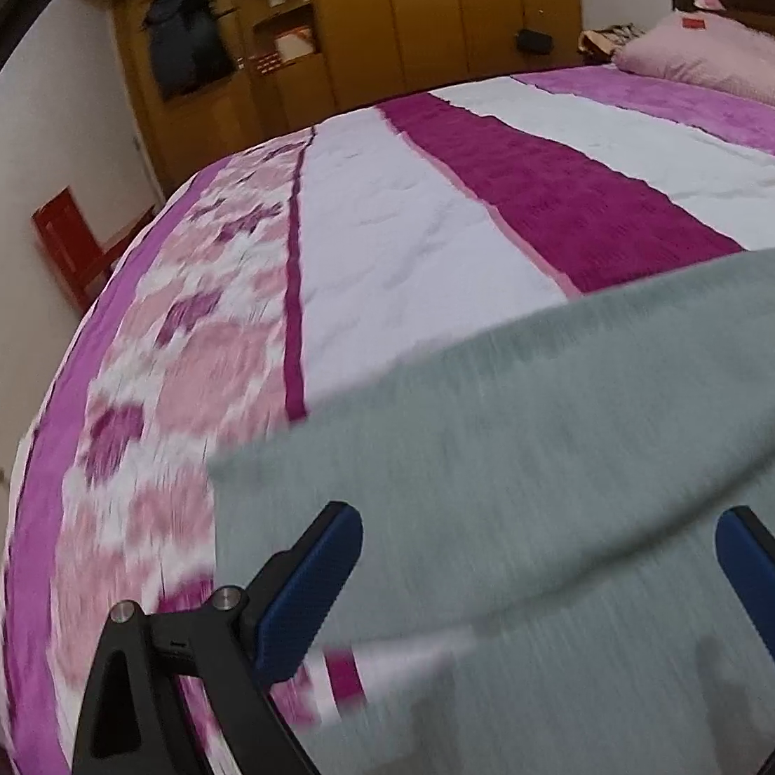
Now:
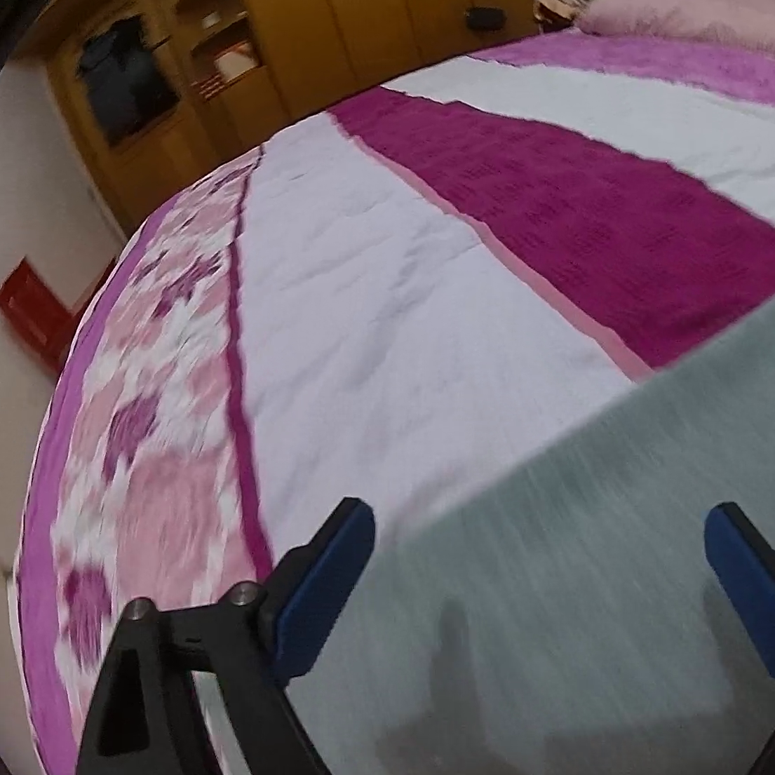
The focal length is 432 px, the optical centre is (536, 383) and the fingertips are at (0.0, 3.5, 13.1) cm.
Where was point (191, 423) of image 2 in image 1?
[251, 306]
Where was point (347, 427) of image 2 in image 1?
[376, 310]
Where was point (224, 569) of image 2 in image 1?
[260, 393]
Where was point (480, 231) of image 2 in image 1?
[491, 212]
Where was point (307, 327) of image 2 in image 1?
[354, 254]
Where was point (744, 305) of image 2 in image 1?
[665, 273]
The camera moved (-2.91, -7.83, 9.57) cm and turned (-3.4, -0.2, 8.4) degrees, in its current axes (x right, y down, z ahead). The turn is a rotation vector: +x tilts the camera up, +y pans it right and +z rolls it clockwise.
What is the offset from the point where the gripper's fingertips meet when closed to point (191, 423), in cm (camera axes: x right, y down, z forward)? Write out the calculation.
In image 1: (251, 306)
Lens distortion: too large to triangulate
Depth by eye: about 22.8 cm
Right of the camera: about -23.9 cm
Down from the camera: about 2.8 cm
From the fingertips = (right, down, depth) - fingertips = (-23.9, 2.8, 22.8) - (0.0, 3.5, 13.1) = (-23.9, -0.7, 9.7) cm
Is that point where the fingertips would close? no
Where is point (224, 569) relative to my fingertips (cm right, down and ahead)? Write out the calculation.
In image 1: (260, 393)
Lens distortion: too large to triangulate
Depth by eye: about 16.7 cm
Right of the camera: about -16.5 cm
Down from the camera: about 9.8 cm
From the fingertips = (right, down, depth) - fingertips = (-16.5, 9.8, 16.7) - (0.0, 3.5, 13.1) = (-16.5, 6.3, 3.6) cm
Is that point where the fingertips would close? no
